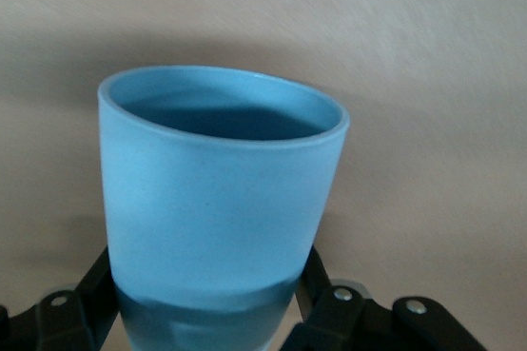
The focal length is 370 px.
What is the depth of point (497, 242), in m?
0.17
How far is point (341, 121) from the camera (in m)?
0.12
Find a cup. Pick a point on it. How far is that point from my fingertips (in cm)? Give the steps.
Where the fingertips would meet: pixel (211, 258), depth ≈ 16.4 cm
Cup: pixel (221, 156), depth ≈ 9.2 cm
Forward = object depth − fingertip depth = 9.2 − 16.4 = -7.2 cm
Right of the fingertips ≈ 0.7 cm
Down from the fingertips ≈ -5.2 cm
Distance = √(forward² + right² + down²) = √((-7.2)² + 0.7² + (-5.2)²) = 8.9 cm
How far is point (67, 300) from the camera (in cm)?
11.3
